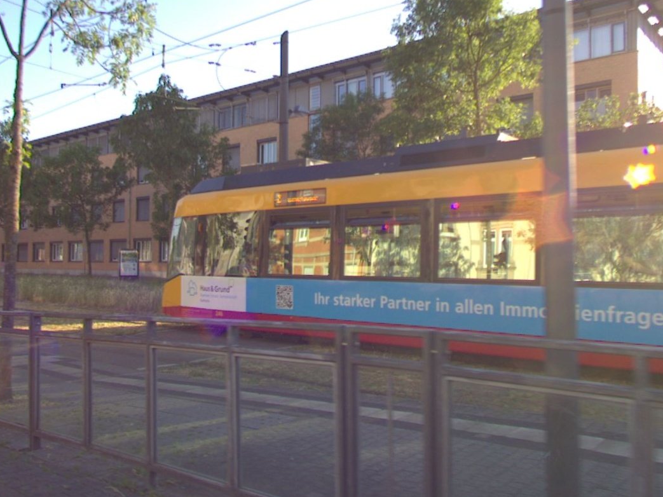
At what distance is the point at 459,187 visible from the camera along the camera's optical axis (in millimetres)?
9458

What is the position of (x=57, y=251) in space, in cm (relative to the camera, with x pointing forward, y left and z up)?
(6374, 2819, -29)

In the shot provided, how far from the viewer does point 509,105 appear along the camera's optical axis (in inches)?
591

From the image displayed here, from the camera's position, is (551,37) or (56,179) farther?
(56,179)

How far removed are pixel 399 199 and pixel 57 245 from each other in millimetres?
60603

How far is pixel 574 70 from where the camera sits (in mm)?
2303

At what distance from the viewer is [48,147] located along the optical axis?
64876 mm

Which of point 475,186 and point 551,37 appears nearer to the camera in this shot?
point 551,37

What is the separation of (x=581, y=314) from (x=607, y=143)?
2.15m

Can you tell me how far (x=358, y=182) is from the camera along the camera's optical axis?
1063 cm

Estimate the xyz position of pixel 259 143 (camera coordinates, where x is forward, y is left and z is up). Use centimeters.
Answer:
(4555, 527, 739)

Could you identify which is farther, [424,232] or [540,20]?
[424,232]

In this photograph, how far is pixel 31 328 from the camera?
13.6 meters

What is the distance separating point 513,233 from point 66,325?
10.2 m

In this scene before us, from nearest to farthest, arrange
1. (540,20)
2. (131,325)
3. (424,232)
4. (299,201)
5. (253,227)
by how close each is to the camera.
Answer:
(540,20) < (299,201) < (424,232) < (253,227) < (131,325)

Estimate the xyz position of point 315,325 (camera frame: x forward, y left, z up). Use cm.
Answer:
(1108, 29, -131)

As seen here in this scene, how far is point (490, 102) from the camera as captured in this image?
54.6 feet

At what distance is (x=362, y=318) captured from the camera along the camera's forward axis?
412 inches

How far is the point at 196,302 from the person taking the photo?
13261 mm

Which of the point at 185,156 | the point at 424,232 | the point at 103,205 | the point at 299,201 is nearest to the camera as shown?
the point at 299,201

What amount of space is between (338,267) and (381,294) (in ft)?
4.10

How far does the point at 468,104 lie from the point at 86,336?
1139cm

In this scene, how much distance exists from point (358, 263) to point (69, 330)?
690cm
